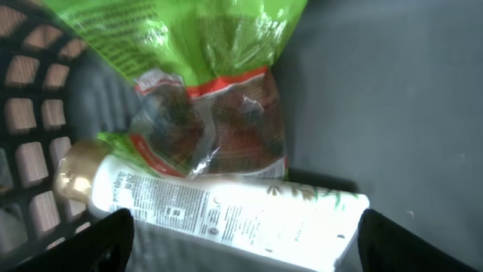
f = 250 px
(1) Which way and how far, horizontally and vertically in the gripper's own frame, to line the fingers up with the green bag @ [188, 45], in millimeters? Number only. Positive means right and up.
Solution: -30, 57
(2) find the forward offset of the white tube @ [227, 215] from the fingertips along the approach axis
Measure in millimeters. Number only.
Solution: 56
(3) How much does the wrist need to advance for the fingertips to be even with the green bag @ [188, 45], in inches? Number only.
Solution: 3.1
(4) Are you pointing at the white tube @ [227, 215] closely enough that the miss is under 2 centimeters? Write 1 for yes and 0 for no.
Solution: 0
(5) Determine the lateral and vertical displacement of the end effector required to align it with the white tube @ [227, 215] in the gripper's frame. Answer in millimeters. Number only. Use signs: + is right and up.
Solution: -9, -50
